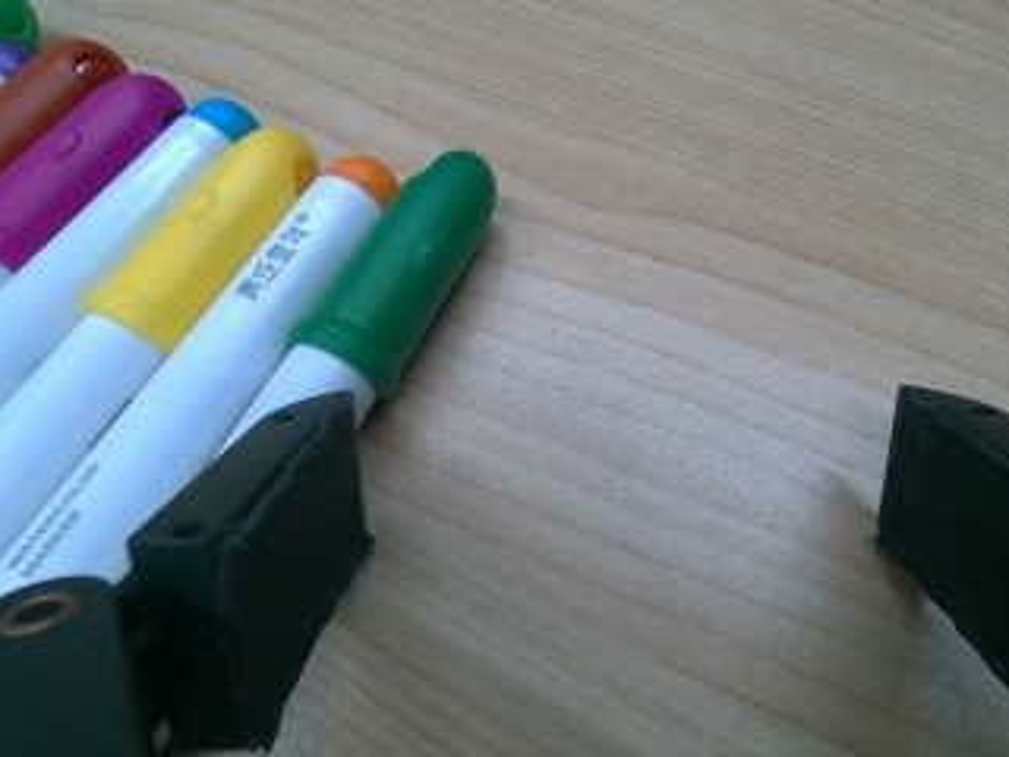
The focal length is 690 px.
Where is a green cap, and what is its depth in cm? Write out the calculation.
Pixel: (370, 316)
Edges: (367, 237), (450, 289)
Size in the image = √((450 - 367)² + (289 - 237)²) = 98 px
Actual size ≈ 1.5 cm
Depth = focal length × actual size / size in the image = 690 × 1.5 / 98 = 10.6 cm
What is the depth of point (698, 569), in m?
0.100
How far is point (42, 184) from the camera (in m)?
0.112
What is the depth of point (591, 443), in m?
0.110
